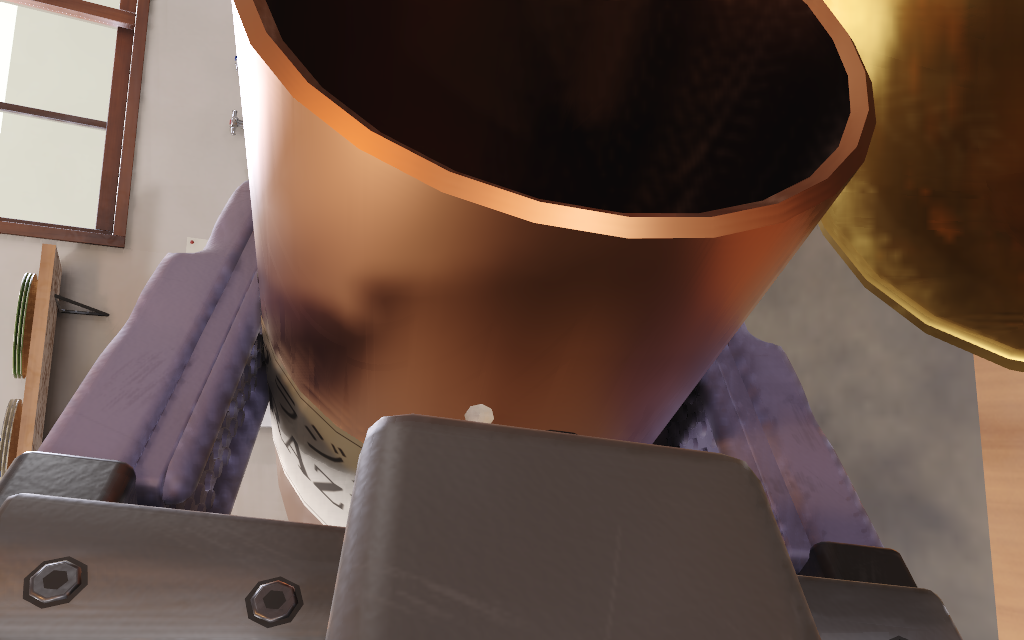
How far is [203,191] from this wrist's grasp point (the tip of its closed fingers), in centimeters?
200.4

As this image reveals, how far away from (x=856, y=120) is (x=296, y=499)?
11.4 centimetres

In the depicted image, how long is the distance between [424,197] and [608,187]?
0.08m

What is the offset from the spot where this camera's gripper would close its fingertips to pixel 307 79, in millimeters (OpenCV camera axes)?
(-11, -12, -91)

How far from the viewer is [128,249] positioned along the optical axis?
1.86 m

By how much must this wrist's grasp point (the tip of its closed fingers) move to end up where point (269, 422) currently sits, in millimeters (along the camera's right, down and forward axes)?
(-620, 275, 1779)

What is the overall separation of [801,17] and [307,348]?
7.8 centimetres

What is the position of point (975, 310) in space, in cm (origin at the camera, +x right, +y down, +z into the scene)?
(7.3, -0.2, 11.9)

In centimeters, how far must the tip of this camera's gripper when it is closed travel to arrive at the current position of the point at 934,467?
141.9

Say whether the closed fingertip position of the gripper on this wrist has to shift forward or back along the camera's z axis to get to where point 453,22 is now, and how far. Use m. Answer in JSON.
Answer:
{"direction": "back", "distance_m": 0.035}

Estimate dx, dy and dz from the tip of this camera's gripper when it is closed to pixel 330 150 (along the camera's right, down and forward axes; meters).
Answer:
(-0.009, -0.005, -0.091)

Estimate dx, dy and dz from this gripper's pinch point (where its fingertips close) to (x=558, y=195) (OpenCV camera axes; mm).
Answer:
(16, -16, -6)

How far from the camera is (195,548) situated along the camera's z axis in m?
0.07

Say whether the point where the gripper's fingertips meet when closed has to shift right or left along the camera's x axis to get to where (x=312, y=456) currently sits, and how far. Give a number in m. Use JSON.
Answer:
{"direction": "left", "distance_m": 0.024}

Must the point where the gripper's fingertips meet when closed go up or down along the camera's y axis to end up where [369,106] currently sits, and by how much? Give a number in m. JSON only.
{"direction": "up", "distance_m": 0.026}

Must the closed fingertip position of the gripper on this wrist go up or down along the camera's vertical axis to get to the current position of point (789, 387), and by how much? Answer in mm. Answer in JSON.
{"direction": "down", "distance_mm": 21}

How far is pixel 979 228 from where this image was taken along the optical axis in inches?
5.67

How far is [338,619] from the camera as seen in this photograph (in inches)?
1.69

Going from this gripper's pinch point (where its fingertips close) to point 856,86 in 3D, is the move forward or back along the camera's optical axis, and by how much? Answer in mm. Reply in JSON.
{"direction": "back", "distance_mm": 71}

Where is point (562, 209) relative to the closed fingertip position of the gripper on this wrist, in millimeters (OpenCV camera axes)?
(11, 0, -94)
